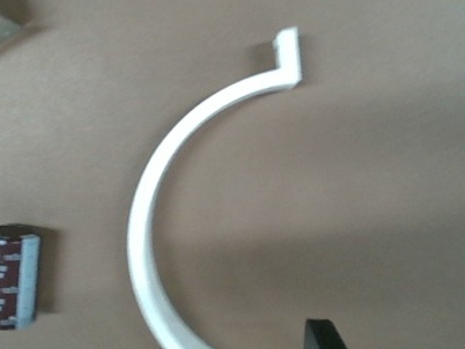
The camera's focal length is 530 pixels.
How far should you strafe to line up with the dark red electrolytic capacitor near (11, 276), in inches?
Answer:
left by 2.8 inches
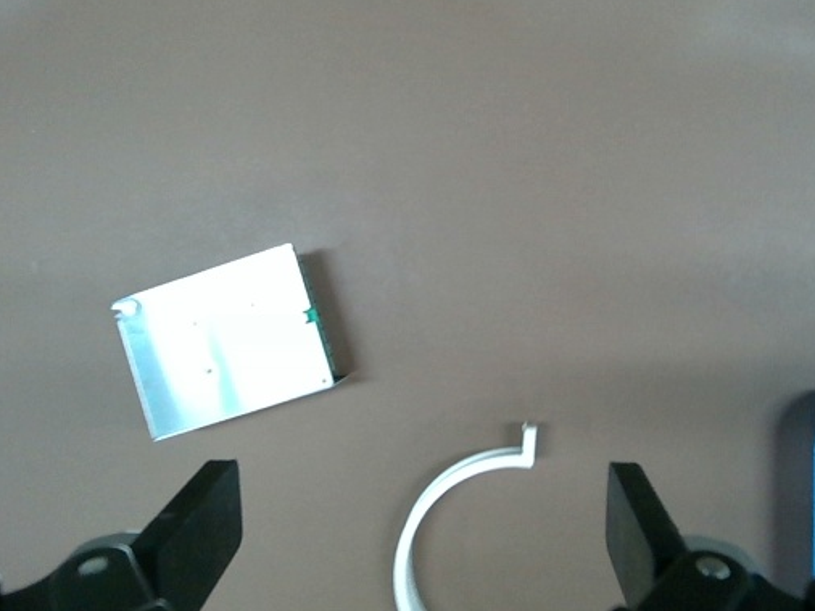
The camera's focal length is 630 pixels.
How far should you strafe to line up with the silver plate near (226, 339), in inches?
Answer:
left by 5.8 inches
